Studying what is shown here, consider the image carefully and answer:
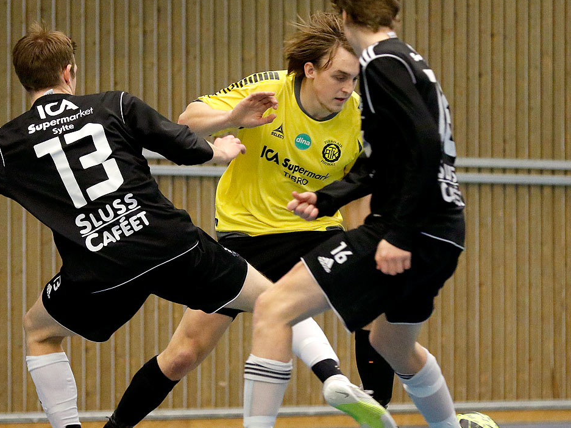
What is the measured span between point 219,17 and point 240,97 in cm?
775

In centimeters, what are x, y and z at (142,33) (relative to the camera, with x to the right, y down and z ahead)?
(-110, -139, 1721)

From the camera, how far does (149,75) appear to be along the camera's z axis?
56.4ft

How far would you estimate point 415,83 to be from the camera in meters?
7.02

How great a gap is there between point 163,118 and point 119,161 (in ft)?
0.96

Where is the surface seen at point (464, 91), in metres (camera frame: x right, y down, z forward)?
(1.48, -1.02, 18.65)

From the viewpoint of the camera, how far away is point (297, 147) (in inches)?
389

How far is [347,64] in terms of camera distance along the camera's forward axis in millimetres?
9535

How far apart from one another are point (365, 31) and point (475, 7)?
11.5m

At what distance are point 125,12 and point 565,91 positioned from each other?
166 inches

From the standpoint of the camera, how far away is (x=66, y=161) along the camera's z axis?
8422mm

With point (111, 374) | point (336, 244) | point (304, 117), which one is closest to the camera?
point (336, 244)

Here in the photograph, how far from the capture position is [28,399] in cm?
1642

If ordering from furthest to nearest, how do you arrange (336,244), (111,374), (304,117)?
(111,374)
(304,117)
(336,244)

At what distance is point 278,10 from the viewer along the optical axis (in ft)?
58.8

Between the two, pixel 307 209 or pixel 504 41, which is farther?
pixel 504 41

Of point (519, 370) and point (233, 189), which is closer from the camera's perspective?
point (233, 189)

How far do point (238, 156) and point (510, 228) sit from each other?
8.87m

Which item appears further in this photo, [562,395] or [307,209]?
[562,395]

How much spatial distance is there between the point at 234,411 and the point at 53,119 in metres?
8.73

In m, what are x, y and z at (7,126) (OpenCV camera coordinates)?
(-1.07, -0.33, 8.62)

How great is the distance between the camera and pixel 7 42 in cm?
1657

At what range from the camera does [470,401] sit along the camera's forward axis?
1834cm
